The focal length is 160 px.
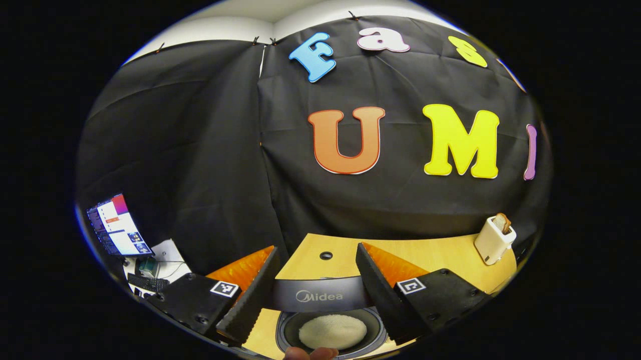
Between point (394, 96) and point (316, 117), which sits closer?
point (394, 96)

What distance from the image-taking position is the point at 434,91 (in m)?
0.343

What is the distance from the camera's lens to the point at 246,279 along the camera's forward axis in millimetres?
81

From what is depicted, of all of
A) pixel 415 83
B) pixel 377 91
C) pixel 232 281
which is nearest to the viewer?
pixel 232 281

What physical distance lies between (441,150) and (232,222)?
0.973 m

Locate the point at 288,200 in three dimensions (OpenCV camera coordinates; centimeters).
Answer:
(-15.3, 10.6, 77.8)

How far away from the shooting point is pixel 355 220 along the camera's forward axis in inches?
25.59

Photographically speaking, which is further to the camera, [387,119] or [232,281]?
[387,119]

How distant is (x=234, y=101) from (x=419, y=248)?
111.5cm

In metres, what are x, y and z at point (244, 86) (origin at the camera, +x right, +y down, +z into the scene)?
(-0.372, -0.542, 0.600)

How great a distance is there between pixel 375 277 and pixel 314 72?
766 mm

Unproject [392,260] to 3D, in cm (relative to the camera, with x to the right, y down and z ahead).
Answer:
(5.9, 7.2, 10.4)

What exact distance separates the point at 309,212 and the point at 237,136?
21.07 inches

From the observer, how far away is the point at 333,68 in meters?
0.503

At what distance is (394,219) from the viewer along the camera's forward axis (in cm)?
57.5

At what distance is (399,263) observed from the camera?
0.097 metres

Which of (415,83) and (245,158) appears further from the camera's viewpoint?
(245,158)

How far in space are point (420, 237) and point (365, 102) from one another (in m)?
0.679

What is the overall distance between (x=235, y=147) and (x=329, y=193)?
0.498 metres

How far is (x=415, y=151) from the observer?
470 mm

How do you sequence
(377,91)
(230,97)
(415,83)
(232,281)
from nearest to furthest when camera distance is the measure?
(232,281) → (415,83) → (377,91) → (230,97)

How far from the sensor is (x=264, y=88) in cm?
64.8

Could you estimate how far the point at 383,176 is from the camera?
0.557 m
